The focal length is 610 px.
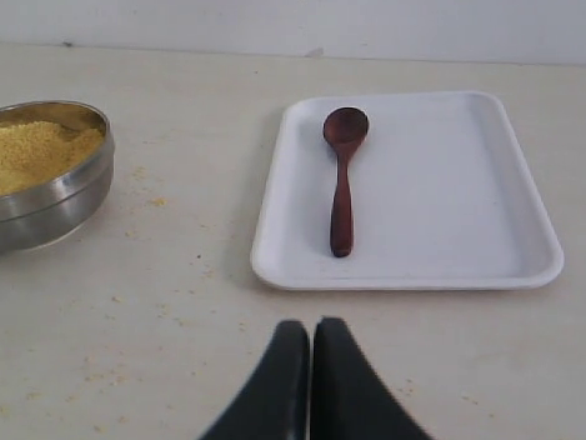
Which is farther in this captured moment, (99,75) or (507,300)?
(99,75)

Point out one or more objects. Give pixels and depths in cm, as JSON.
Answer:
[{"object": "spoon", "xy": [342, 183], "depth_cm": 46.6}, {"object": "table", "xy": [106, 369], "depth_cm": 35.6}, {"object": "bowl", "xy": [30, 206], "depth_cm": 40.2}]

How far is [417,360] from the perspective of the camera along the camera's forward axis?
0.34 m

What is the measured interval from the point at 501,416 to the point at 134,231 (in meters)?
0.28

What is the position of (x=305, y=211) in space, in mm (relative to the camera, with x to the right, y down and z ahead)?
(9, -6, 454)

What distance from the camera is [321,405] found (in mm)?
94

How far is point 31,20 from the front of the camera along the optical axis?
764 millimetres

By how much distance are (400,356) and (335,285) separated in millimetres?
62

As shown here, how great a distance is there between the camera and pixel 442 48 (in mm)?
639

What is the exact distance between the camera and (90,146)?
0.47 meters

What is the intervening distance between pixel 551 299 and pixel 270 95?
1.166 feet

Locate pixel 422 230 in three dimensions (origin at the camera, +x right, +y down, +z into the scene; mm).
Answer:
(91, 7, 426)

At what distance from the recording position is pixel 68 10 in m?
0.74

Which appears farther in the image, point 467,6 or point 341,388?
point 467,6

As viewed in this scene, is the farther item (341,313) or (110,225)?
(110,225)

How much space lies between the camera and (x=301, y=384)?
0.09m

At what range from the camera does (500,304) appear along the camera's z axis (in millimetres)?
365

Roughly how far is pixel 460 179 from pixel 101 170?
0.26 metres
